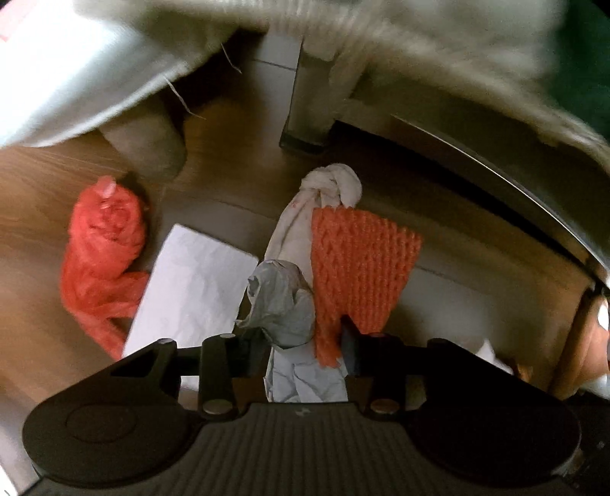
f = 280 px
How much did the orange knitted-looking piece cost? The photo can't tell us that.
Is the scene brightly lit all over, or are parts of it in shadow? Parts of it are in shadow, especially the floor beneath the furniture at the top.
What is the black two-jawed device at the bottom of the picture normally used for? It is used for gripping and picking up objects.
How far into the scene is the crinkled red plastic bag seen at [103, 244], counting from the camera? 17.8 cm
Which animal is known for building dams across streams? The beaver.
